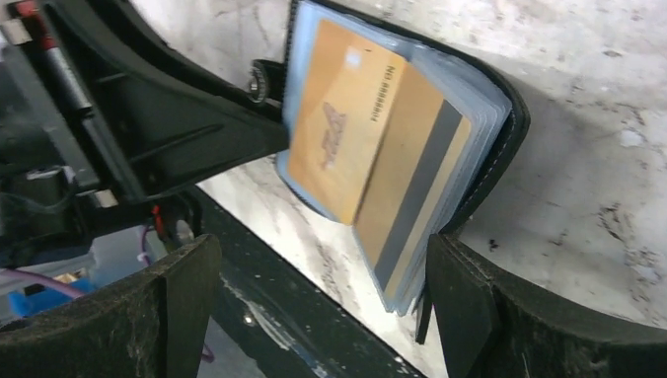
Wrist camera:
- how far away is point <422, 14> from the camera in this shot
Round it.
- 7 inches
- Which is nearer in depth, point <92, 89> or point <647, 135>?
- point <647, 135>
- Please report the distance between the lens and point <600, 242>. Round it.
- 6 inches
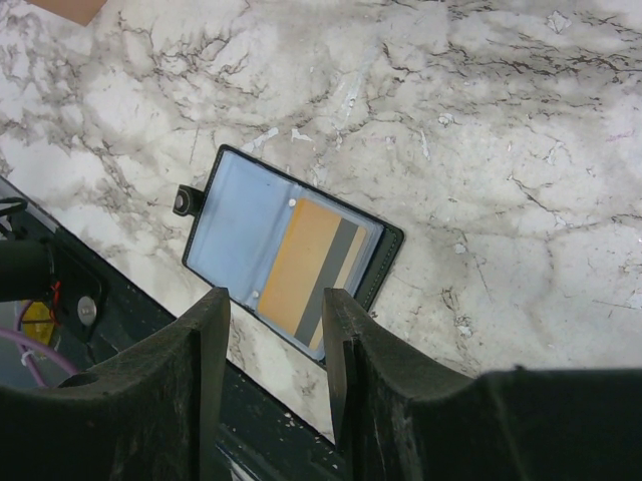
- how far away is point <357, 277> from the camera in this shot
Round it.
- 10 inches
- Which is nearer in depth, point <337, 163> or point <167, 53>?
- point <337, 163>
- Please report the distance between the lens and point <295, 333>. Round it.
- 11 inches
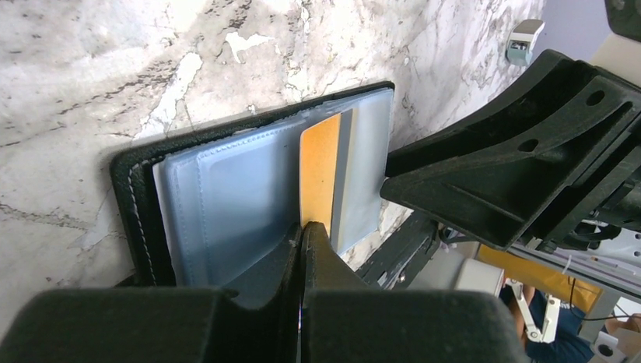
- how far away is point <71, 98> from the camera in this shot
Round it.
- 3 inches
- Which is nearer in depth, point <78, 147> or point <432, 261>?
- point <78, 147>
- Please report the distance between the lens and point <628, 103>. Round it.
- 6 inches
